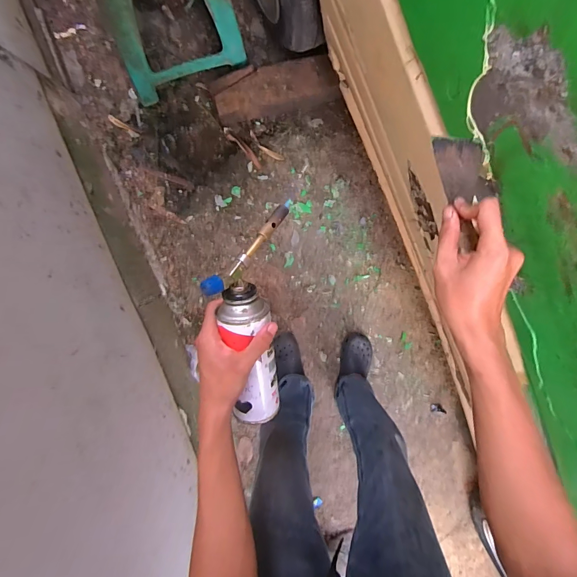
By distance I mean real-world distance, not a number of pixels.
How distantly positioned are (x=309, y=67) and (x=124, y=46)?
1.541 feet

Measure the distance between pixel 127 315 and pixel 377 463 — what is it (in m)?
0.623

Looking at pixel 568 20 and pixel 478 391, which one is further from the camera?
pixel 478 391

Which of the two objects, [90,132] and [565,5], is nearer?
[565,5]

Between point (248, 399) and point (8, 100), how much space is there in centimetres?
71.0

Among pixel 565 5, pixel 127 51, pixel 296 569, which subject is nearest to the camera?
pixel 565 5

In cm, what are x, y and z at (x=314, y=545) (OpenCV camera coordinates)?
(4.1, 40.3, 55.4)

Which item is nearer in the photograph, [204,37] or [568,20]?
[568,20]

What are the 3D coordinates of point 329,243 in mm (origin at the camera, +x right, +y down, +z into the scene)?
(133, -145, 1134)

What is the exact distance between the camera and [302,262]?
1.138 meters

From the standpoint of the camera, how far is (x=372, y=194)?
43.92 inches

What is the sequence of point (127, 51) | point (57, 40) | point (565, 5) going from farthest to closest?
1. point (57, 40)
2. point (127, 51)
3. point (565, 5)

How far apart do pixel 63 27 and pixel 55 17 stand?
0.089ft

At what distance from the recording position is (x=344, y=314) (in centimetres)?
116.5

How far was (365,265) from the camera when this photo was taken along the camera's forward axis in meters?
1.148

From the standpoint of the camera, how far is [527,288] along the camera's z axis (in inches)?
17.51

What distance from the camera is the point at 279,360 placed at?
1120 millimetres

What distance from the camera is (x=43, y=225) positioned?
2.157ft

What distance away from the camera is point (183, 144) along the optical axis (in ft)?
3.504

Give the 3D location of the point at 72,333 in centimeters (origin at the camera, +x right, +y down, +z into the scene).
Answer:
(-38.6, 8.0, 63.1)

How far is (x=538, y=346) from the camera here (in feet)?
1.566

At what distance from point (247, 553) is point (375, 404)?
1.942ft

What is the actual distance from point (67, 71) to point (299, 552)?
126.3 centimetres
